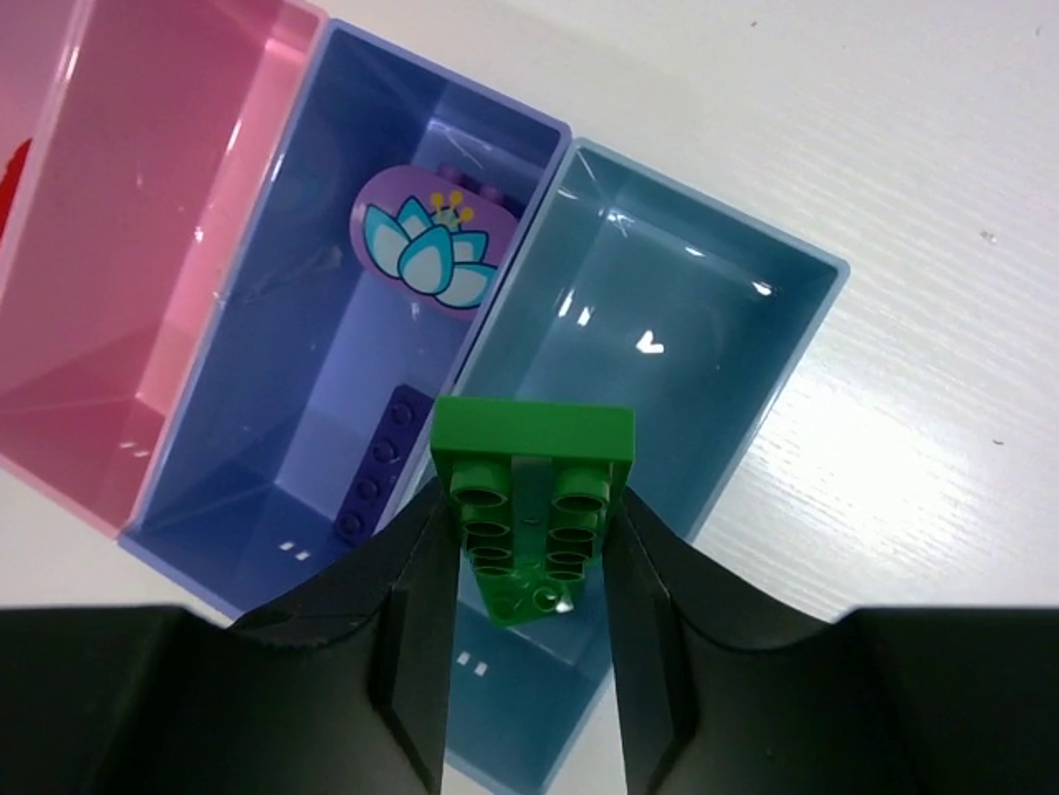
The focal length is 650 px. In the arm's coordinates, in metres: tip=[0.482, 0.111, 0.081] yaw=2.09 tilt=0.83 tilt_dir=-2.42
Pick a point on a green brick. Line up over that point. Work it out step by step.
Green brick: pixel (533, 497)
Where the gripper would land: (529, 500)
Error right in the image ~ 0.008 m
Error up in the image ~ 0.007 m
Image right, in the arm's axes = (cos(yaw), sin(yaw)) = (cos(2.09), sin(2.09)) = (-0.496, 0.868)
Image up, in the arm's axes = (-sin(yaw), cos(yaw)) = (-0.868, -0.496)
Move = error right * image right + error up * image up = 0.008 * (-0.496, 0.868) + 0.007 * (-0.868, -0.496) = (-0.010, 0.003) m
Goal = tip + move = (0.482, 0.111) + (-0.010, 0.003) = (0.472, 0.114) m
Distance to move = sqrt((-0.010)**2 + 0.003**2) = 0.010 m
Lined up before the move (within 0.02 m)? 0.010 < 0.02, so yes
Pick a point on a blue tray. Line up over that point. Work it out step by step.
Blue tray: pixel (680, 365)
Where the gripper would land: (529, 500)
Error right in the image ~ 0.034 m
Error up in the image ~ 0.031 m
Image right, in the arm's axes = (cos(yaw), sin(yaw)) = (cos(2.09), sin(2.09)) = (-0.496, 0.868)
Image up, in the arm's axes = (-sin(yaw), cos(yaw)) = (-0.868, -0.496)
Move = error right * image right + error up * image up = 0.034 * (-0.496, 0.868) + 0.031 * (-0.868, -0.496) = (-0.044, 0.014) m
Goal = tip + move = (0.482, 0.111) + (-0.044, 0.014) = (0.438, 0.125) m
Distance to move = sqrt((-0.044)**2 + 0.014**2) = 0.046 m
Lined up before the move (within 0.02 m)? 0.046 >= 0.02, so no
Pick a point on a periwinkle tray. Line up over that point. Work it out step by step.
Periwinkle tray: pixel (298, 365)
Where the gripper would land: (529, 500)
Error right in the image ~ -0.105 m
Error up in the image ~ 0.032 m
Image right, in the arm's axes = (cos(yaw), sin(yaw)) = (cos(2.09), sin(2.09)) = (-0.496, 0.868)
Image up, in the arm's axes = (-sin(yaw), cos(yaw)) = (-0.868, -0.496)
Move = error right * image right + error up * image up = -0.105 * (-0.496, 0.868) + 0.032 * (-0.868, -0.496) = (0.024, -0.107) m
Goal = tip + move = (0.482, 0.111) + (0.024, -0.107) = (0.506, 0.004) m
Distance to move = sqrt(0.024**2 + (-0.107)**2) = 0.110 m
Lined up before the move (within 0.02 m)? 0.110 >= 0.02, so no
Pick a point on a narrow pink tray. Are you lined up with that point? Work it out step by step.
Narrow pink tray: pixel (151, 216)
Where the gripper would land: (529, 500)
Error right in the image ~ -0.160 m
Error up in the image ~ 0.088 m
Image right, in the arm's axes = (cos(yaw), sin(yaw)) = (cos(2.09), sin(2.09)) = (-0.496, 0.868)
Image up, in the arm's axes = (-sin(yaw), cos(yaw)) = (-0.868, -0.496)
Move = error right * image right + error up * image up = -0.160 * (-0.496, 0.868) + 0.088 * (-0.868, -0.496) = (0.003, -0.183) m
Goal = tip + move = (0.482, 0.111) + (0.003, -0.183) = (0.485, -0.072) m
Distance to move = sqrt(0.003**2 + (-0.183)**2) = 0.183 m
Lined up (within 0.02 m)? 0.183 >= 0.02, so no
